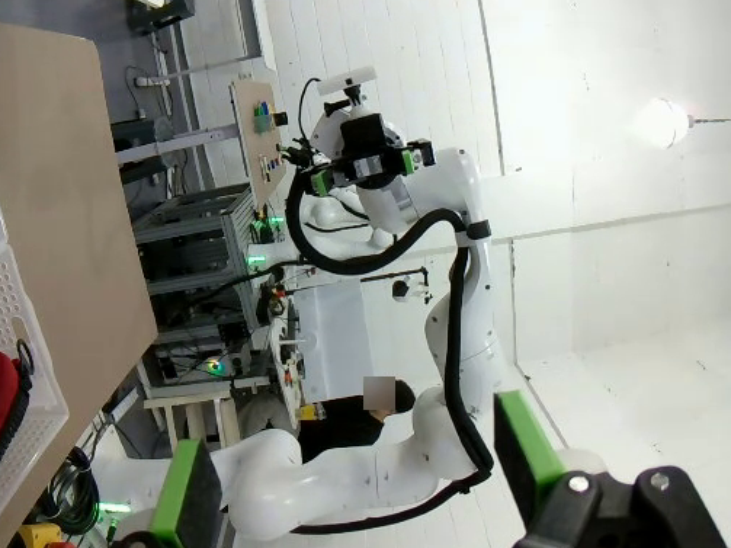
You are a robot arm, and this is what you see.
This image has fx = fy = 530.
Relative to the camera, the point at (228, 292) sits at a depth of 2.7 meters.
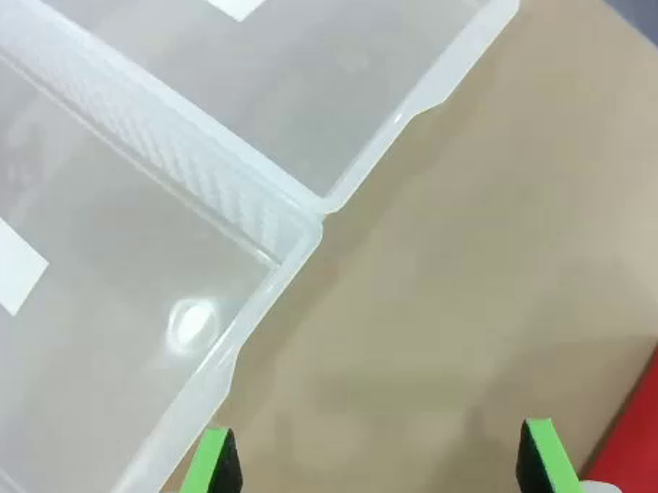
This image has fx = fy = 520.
Relative to the camera, the point at (6, 61) sits at a depth of 0.3 meters.
